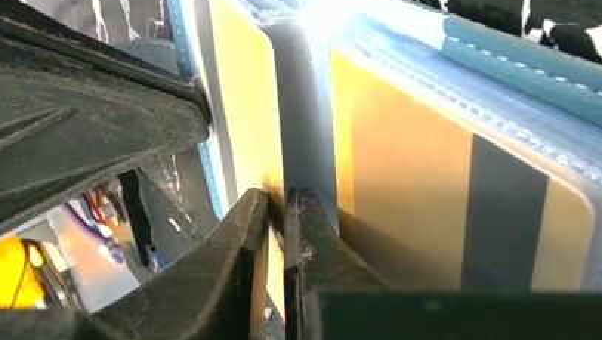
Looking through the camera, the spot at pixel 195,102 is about 6.9 inches away.
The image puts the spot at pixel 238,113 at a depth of 6.2 inches.
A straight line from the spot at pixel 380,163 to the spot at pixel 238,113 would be 2.1 inches long.
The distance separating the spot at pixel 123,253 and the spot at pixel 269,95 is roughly 12.1 inches.
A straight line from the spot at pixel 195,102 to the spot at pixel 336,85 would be 2.6 inches long.
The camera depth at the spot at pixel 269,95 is 5.4 inches.
